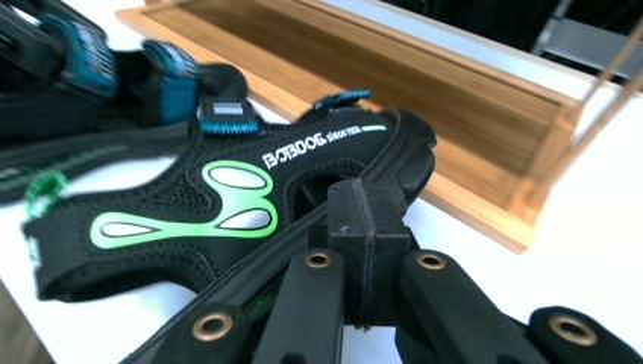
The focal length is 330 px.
[INFO] pixel 419,287 distance from viewpoint: 0.063 meters
[INFO] pixel 187,337 camera distance: 0.053 meters
[INFO] pixel 419,29 depth (from camera): 0.448 meters
[INFO] nearer to lens (pixel 425,243 / pixel 573,93): pixel 425,243
